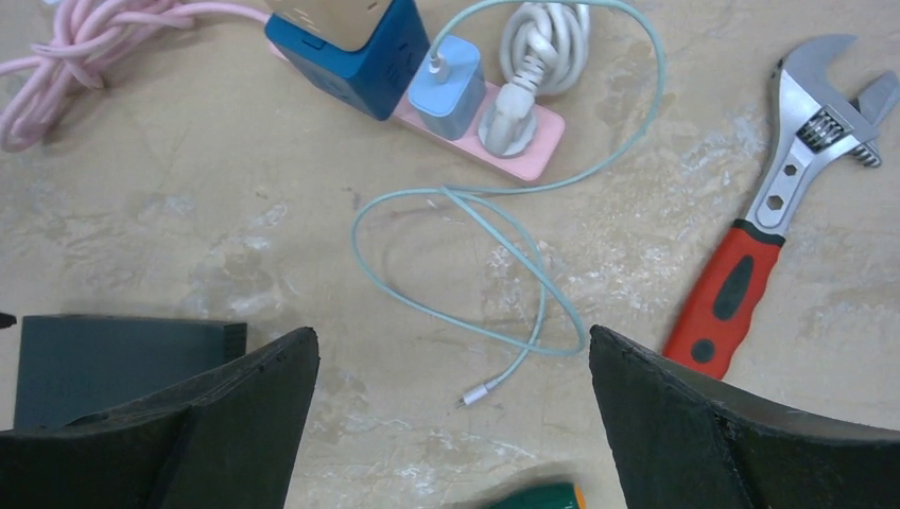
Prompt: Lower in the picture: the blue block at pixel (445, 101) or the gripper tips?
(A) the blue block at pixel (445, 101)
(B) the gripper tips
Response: B

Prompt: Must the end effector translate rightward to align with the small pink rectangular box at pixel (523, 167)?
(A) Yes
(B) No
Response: A

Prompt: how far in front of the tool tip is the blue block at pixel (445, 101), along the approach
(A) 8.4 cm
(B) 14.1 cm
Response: B

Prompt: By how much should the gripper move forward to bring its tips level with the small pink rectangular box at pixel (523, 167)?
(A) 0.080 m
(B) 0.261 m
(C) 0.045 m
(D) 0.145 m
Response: D

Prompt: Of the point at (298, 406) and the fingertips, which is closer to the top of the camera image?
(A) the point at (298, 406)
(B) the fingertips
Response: B

